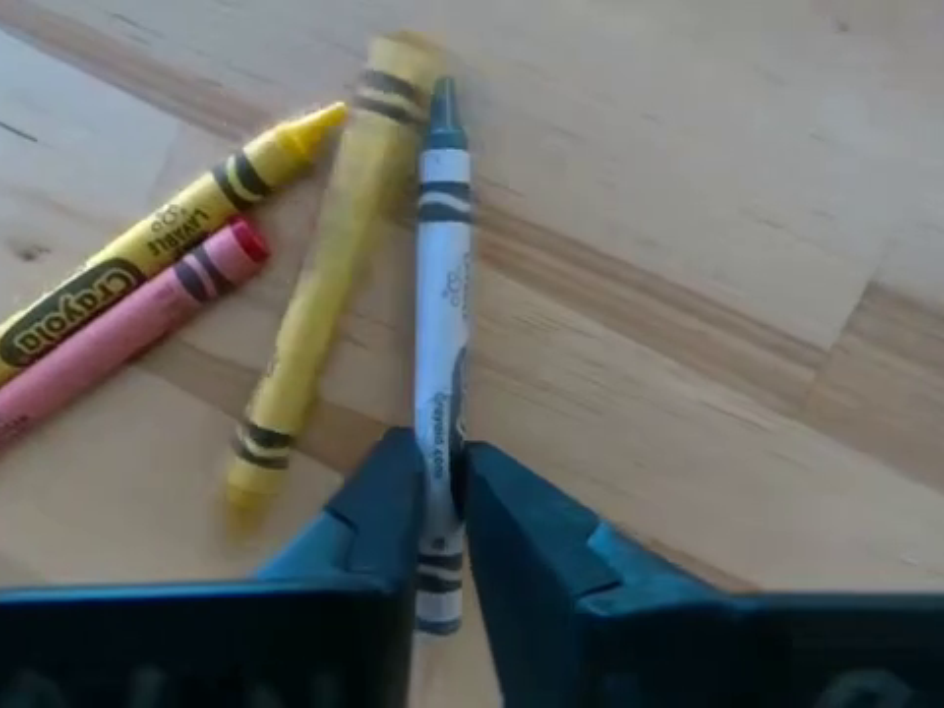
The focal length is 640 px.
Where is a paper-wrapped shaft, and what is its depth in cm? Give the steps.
Position in the image: (435, 402)
Opposite edges: (439, 634), (446, 79)
Apparent size = sqrt((446 - 439)^2 + (634 - 79)^2) = 555 px
Real size: about 8.4 cm
Distance from the camera = focal length * real size / apparent size = 640 * 8.4 / 555 = 9.7 cm
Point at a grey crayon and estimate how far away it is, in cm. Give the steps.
Position in the image: (439, 295)
Opposite edges: (438, 634), (446, 77)
Apparent size = sqrt((446 - 438)^2 + (634 - 77)^2) = 557 px
Real size: about 8.4 cm
Distance from the camera = focal length * real size / apparent size = 640 * 8.4 / 557 = 9.7 cm
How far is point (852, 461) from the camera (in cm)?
9.5
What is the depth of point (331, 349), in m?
0.096
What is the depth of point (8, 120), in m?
0.096
